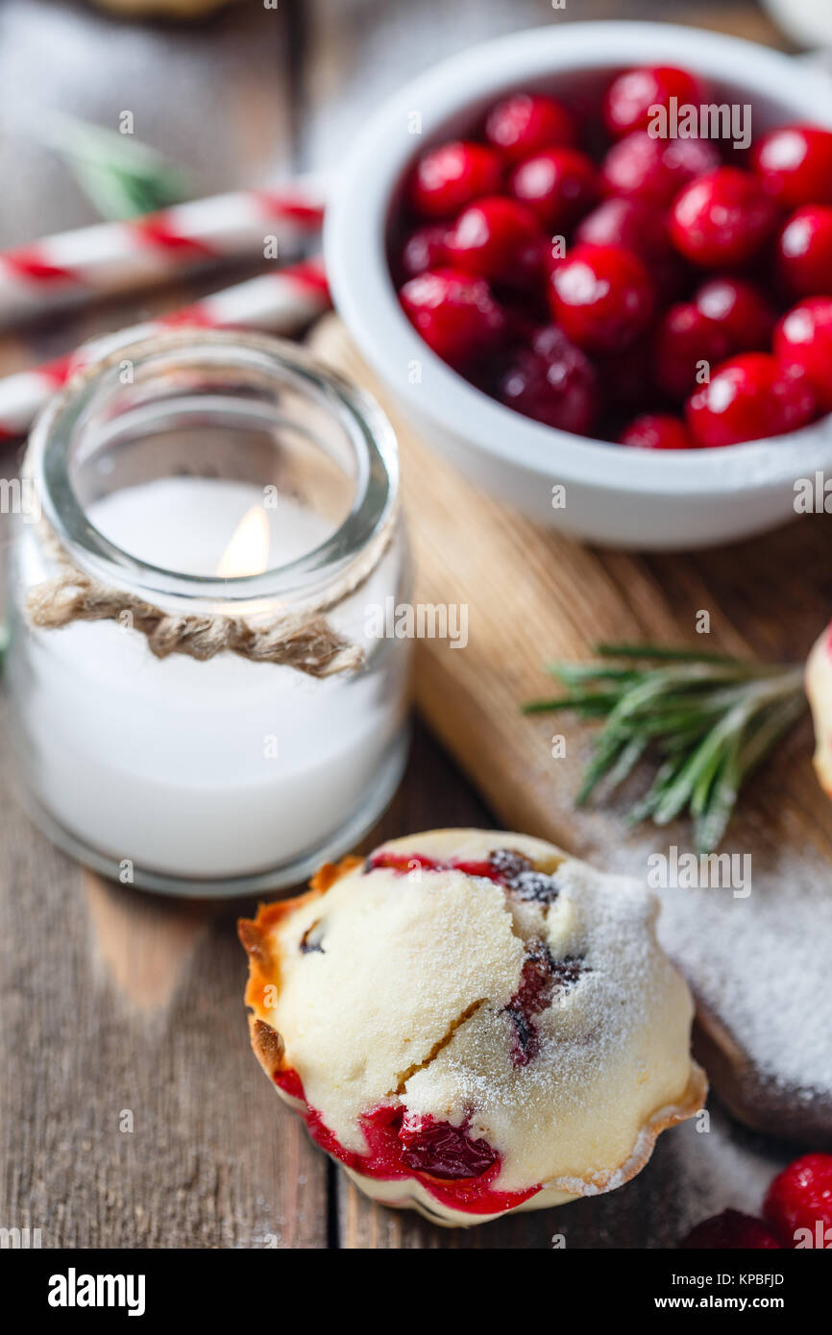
From one end to the other, the red cranberry @ column 748, row 402 is roughly 2.1 cm.
To fit around the glass jar rim @ column 228, row 354, the fingers should spread 5.7 cm.
The rosemary sprig @ column 680, row 728 and the twine tied around jar @ column 206, row 629 sit about 9.1 cm from each other.
The white candle wax @ column 205, row 718 measures 6.1 cm across.
The segment joining the white candle wax @ column 205, row 718 and the cranberry muffin @ column 472, row 1022 has a length of 6.1 cm.
The span of the twine tied around jar @ column 206, row 629 from edge to edge is 5.0 cm.
The width across the cranberry muffin @ column 472, row 1022 works out to 6.8 cm.
